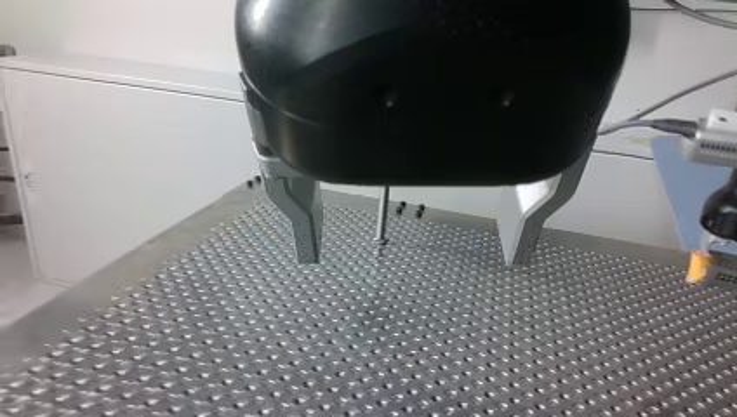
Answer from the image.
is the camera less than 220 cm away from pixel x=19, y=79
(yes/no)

yes

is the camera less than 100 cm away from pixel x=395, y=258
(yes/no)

yes

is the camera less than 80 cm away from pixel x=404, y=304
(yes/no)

yes

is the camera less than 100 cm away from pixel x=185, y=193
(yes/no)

no

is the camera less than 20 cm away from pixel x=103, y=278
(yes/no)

no

